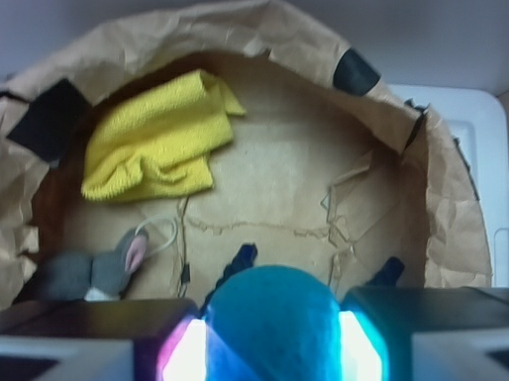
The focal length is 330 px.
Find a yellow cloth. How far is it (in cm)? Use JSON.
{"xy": [149, 149], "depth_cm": 21.2}
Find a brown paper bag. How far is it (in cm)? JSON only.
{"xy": [343, 179], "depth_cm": 23.6}
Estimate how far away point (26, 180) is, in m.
0.154
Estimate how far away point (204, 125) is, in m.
0.210
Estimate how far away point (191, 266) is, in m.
0.233
